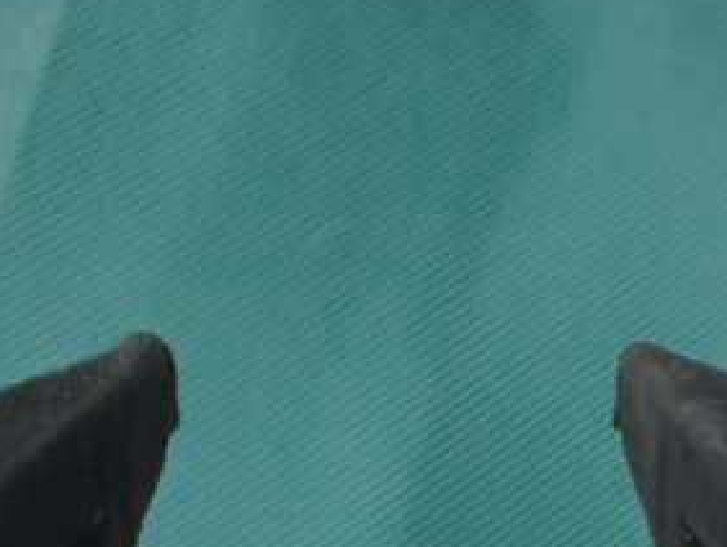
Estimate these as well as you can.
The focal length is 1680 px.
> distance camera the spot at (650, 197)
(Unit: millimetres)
248 mm
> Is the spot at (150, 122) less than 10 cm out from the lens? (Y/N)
N
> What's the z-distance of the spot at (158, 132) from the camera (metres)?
0.236 m
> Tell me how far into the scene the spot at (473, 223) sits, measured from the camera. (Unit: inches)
9.5 in
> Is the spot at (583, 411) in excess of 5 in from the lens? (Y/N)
Y
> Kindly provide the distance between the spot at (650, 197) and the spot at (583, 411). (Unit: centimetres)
3.4 cm
